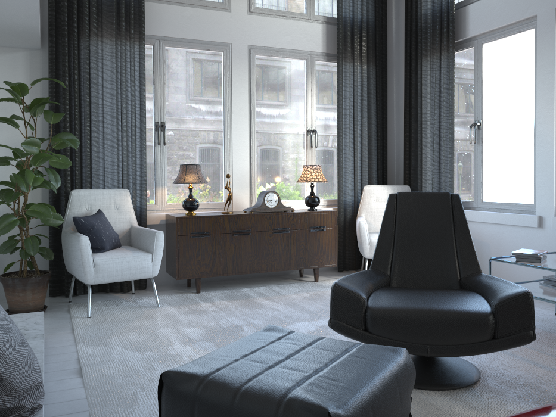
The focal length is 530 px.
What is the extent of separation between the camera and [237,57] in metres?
4.63

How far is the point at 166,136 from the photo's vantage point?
175 inches

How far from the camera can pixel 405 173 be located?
508 centimetres

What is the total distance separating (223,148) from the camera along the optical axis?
4.64 metres

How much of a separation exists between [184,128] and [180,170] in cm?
55

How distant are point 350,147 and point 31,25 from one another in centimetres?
288

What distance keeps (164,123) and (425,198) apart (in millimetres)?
2440

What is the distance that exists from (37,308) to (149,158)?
1.47m

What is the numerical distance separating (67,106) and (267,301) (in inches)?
82.4

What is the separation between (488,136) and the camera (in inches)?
172

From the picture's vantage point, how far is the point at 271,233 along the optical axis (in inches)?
170

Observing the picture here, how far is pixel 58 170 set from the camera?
401 centimetres

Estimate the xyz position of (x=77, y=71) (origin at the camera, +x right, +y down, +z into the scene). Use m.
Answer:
(-1.53, -1.05, 3.99)

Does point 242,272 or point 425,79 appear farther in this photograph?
point 425,79

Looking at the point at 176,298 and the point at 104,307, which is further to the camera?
the point at 176,298

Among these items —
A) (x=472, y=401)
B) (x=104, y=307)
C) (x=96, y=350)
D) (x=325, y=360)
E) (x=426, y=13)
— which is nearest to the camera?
(x=325, y=360)

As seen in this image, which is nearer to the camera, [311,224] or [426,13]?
[311,224]

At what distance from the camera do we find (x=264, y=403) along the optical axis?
1292 mm

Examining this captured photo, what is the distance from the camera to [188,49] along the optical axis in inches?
176

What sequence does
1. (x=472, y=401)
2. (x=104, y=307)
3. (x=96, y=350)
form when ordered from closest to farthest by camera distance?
(x=472, y=401) < (x=96, y=350) < (x=104, y=307)

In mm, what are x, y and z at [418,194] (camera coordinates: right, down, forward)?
(749, -75, 2823)

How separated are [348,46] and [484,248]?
2.19 meters

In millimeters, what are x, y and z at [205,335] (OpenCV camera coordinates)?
(-412, 720, 3017)
